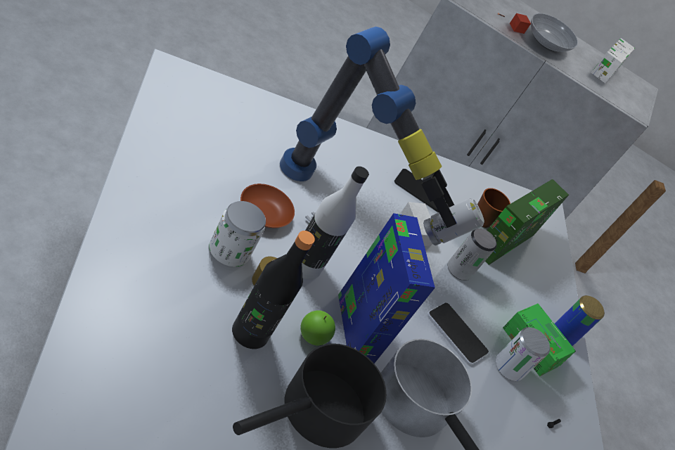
Query: Estimate the distance between the camera and the point at (588, 373). Report lengths in feet. Use a full sentence.
Result: The depth of the point at (588, 373) is 6.6 ft.
Query: If I'm looking through this camera, how far away is the phone seen at (458, 333), in feet? Use a full sentence.
Result: The camera is separated from the phone seen at (458, 333) by 6.3 ft.
Query: How far from the camera would you say the bottle seen at (332, 223) is, in feet? Use a full sentence.
Result: Seen from the camera, the bottle seen at (332, 223) lies at a depth of 5.7 ft.
Query: How far away does the box seen at (549, 331) sit from the point where this was shot, in feet? Use a full sentence.
Result: Along the camera's viewing axis, the box seen at (549, 331) is 6.4 ft out.
Query: I'm trying to figure out if the point at (393, 124) or the point at (548, 186) is closer to the camera. Which? Use a full sentence.
Result: Of the point at (393, 124) and the point at (548, 186), nearest the camera position is the point at (393, 124).
Query: depth of the point at (360, 136)
Report lengths in feet. Use a full sentence.
Result: From the viewpoint of this photo, the point at (360, 136) is 7.4 ft away.
Query: Camera distance of the point at (293, 379), in feet? Use a full sentence.
Result: From the lens, the point at (293, 379) is about 5.3 ft away.
